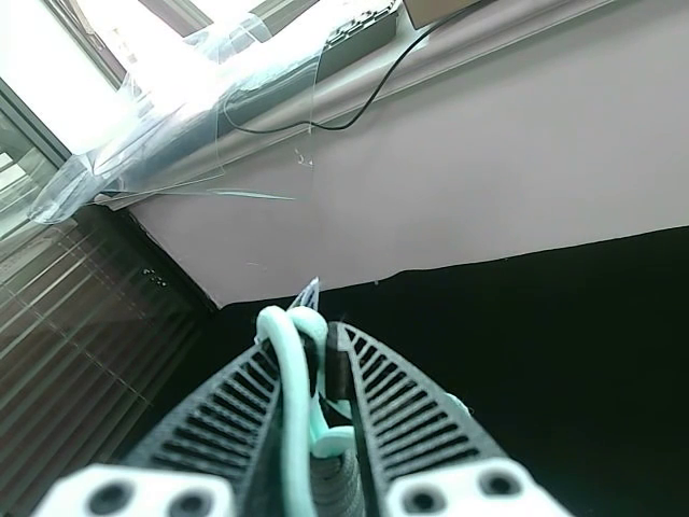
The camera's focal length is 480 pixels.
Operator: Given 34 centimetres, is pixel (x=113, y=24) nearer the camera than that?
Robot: No.
